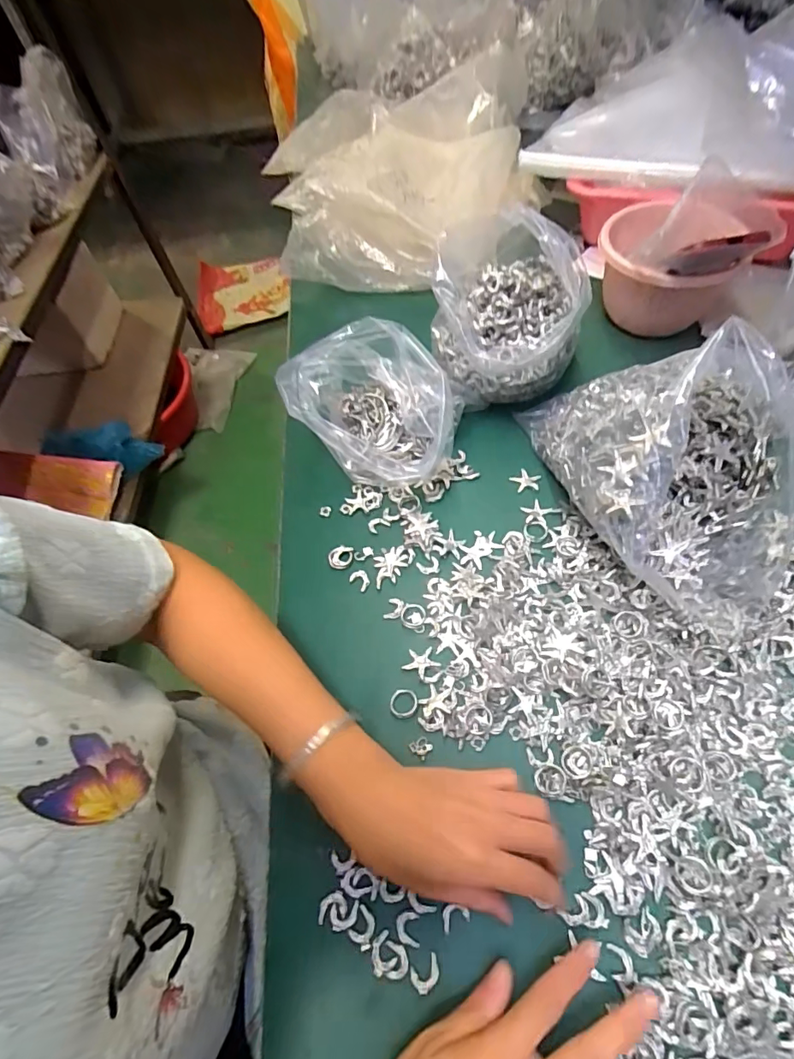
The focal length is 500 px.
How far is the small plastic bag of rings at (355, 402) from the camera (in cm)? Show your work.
Opposite edges: (308, 346), (433, 477)
Physical size ≈ 16.7 cm
Apparent size = √((433 - 308)² + (477 - 346)²) = 181 px
Distance from the camera = focal length · physical size / apparent size = 500 · 16.7 / 181 = 46.1 cm
